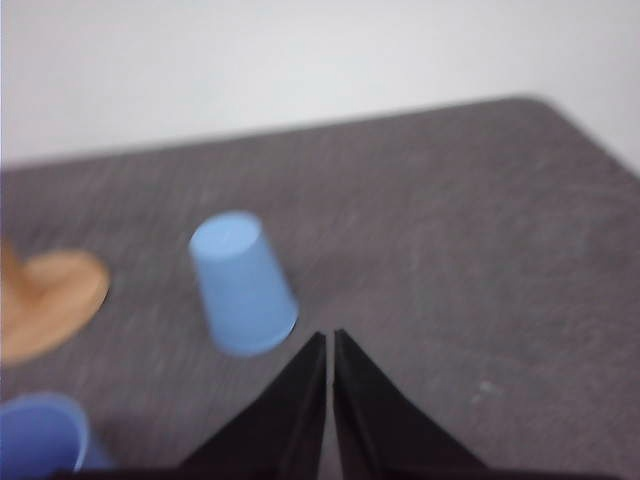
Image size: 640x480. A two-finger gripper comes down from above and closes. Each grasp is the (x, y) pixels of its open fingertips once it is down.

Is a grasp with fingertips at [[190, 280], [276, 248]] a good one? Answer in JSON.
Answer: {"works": true}

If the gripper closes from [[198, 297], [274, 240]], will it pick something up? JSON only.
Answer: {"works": true}

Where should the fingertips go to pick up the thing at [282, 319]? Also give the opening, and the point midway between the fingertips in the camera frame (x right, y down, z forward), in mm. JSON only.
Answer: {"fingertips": [[185, 284], [284, 253]], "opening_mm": 84, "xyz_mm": [-77, 25, 377]}

